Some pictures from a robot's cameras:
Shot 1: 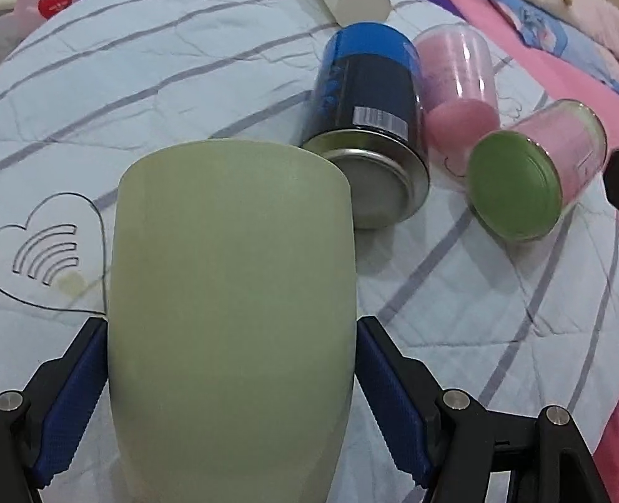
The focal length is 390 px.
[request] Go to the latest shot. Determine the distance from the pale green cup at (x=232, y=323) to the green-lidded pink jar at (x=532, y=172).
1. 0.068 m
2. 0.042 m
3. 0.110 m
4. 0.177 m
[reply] 4. 0.177 m
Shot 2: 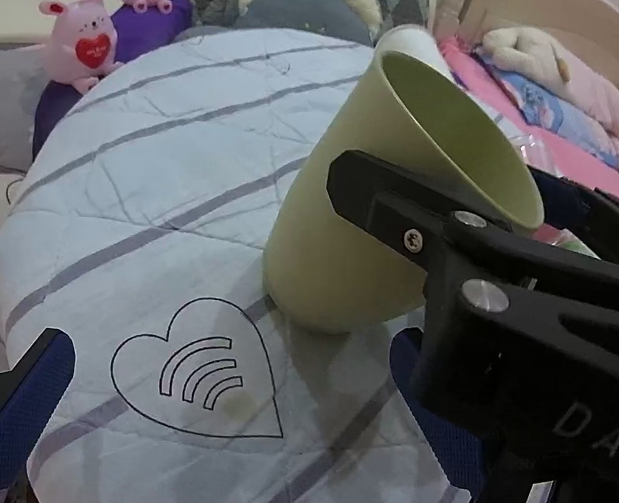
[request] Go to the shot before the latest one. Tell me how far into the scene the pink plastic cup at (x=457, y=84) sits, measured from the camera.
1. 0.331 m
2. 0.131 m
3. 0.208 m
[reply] 3. 0.208 m
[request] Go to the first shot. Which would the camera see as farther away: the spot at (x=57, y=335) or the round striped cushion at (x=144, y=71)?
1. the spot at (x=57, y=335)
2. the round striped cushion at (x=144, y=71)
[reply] 2. the round striped cushion at (x=144, y=71)
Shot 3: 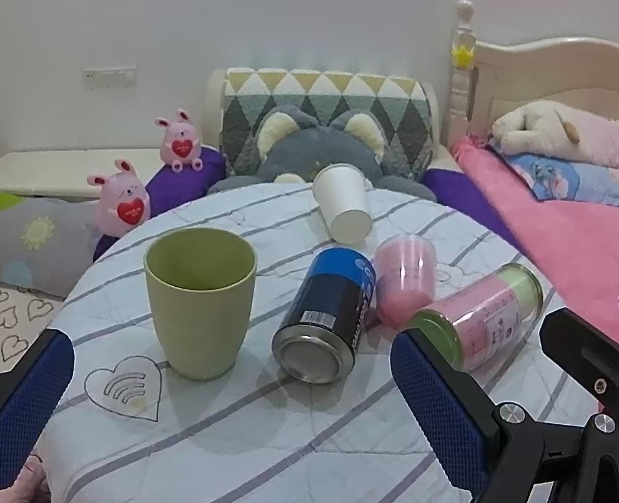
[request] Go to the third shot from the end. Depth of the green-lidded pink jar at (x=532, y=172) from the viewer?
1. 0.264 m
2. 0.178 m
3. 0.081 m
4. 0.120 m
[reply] 2. 0.178 m
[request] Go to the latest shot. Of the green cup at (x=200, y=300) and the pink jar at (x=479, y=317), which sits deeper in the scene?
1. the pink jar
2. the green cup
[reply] 1. the pink jar
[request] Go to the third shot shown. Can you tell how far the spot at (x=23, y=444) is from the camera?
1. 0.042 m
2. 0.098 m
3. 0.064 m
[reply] 3. 0.064 m
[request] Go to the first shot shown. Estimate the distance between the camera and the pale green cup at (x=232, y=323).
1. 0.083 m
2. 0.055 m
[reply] 1. 0.083 m
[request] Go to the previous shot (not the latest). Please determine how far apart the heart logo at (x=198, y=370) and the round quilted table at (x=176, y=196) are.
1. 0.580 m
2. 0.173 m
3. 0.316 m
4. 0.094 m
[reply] 4. 0.094 m
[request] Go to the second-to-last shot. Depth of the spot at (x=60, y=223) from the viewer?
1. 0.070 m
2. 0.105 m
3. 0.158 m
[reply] 3. 0.158 m
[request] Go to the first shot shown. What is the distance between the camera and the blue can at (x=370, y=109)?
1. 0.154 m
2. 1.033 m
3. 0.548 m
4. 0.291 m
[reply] 1. 0.154 m
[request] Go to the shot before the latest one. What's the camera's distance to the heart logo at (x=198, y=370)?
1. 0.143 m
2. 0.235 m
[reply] 1. 0.143 m
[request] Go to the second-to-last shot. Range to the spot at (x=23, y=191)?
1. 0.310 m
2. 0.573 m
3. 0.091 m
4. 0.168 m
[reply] 4. 0.168 m
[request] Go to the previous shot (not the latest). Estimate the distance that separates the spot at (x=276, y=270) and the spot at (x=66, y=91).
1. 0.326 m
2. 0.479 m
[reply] 2. 0.479 m
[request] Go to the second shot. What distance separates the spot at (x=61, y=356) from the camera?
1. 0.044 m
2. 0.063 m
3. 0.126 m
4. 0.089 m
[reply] 4. 0.089 m
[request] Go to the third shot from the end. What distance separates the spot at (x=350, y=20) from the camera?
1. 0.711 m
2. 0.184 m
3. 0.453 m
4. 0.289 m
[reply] 4. 0.289 m
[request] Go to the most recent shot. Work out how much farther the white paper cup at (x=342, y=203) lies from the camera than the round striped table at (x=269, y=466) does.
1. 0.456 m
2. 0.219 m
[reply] 2. 0.219 m
